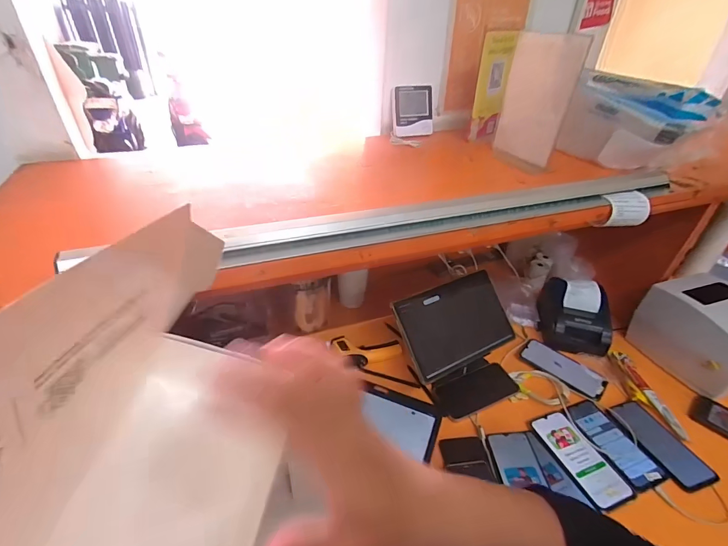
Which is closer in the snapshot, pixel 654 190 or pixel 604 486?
pixel 604 486

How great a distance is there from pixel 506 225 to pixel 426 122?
1.380ft

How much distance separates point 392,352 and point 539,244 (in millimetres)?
550

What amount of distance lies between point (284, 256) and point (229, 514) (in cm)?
25.8

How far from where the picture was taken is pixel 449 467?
24.73 inches

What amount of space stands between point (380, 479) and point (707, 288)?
3.447ft

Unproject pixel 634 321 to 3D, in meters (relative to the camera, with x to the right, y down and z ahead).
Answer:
(0.634, 0.116, 0.889)

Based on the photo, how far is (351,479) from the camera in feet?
0.658

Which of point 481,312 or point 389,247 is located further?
point 481,312

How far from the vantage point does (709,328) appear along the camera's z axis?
748 mm

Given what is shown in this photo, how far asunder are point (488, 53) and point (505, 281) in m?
0.528

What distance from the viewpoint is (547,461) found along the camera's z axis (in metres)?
0.635

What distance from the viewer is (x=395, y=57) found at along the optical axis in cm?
78.3

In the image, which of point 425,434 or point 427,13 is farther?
point 427,13

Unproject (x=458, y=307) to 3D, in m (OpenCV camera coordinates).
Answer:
(0.208, 0.078, 0.825)

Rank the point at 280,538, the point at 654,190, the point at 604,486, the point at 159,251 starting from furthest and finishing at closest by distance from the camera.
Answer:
the point at 654,190, the point at 604,486, the point at 159,251, the point at 280,538

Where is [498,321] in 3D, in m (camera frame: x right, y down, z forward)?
(0.286, 0.105, 0.798)

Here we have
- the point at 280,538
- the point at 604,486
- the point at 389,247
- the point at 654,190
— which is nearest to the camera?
the point at 280,538

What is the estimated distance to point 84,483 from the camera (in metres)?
0.231

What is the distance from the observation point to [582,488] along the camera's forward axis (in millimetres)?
611

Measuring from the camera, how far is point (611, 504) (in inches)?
23.27

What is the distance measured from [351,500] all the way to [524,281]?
0.935 meters

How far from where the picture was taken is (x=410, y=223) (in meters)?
0.507
